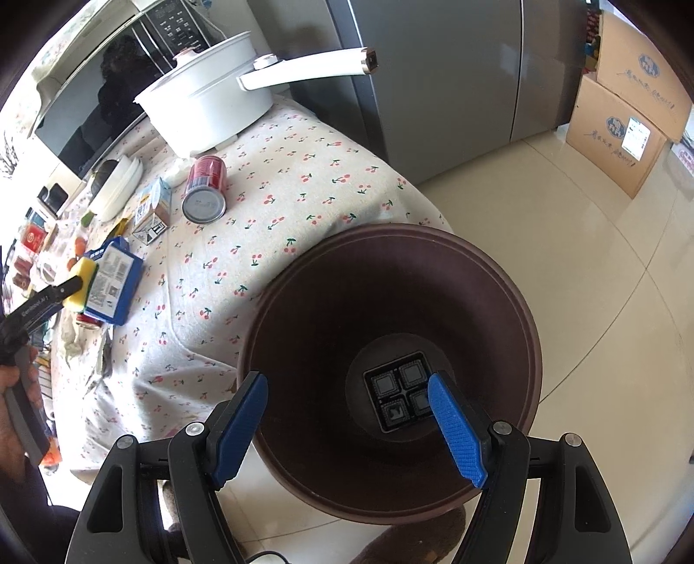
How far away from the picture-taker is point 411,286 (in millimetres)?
295

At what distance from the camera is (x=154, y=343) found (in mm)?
211

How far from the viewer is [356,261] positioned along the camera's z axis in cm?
26.1

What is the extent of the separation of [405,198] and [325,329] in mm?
171

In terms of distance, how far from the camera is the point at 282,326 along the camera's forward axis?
259mm

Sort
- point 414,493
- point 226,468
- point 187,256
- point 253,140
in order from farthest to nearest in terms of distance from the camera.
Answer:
point 253,140
point 187,256
point 414,493
point 226,468

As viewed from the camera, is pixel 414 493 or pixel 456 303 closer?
pixel 414 493

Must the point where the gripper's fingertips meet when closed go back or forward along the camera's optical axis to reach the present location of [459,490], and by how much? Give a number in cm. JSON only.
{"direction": "forward", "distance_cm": 2.3}

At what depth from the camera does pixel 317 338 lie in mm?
309

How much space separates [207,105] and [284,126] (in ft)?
0.436

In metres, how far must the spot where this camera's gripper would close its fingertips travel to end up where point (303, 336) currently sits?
0.167

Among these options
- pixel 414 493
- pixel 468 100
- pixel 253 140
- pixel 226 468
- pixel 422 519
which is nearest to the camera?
pixel 226 468

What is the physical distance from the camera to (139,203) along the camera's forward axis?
11.49 inches

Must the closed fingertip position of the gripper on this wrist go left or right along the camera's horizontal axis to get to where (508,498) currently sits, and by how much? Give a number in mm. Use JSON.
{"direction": "right", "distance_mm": 37}

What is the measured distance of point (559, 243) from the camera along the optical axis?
1.531 ft

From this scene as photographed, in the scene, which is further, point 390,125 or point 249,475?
point 249,475

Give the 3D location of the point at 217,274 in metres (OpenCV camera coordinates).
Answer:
(-0.123, -0.029, 0.227)

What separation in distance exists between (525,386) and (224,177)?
37.1cm

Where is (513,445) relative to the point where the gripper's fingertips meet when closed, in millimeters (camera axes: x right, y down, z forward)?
(48, 5, -68)

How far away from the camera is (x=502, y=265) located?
1.584ft

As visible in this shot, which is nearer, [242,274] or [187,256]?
[242,274]

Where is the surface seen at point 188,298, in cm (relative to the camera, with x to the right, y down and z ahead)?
(-15.5, -0.6, 22.4)

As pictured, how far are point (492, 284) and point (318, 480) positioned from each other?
228 millimetres

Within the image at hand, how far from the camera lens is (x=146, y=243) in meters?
0.284

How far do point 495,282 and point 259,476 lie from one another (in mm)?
542

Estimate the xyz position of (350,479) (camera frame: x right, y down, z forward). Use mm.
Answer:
(1, 162, 212)

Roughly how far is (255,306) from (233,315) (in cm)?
2.3
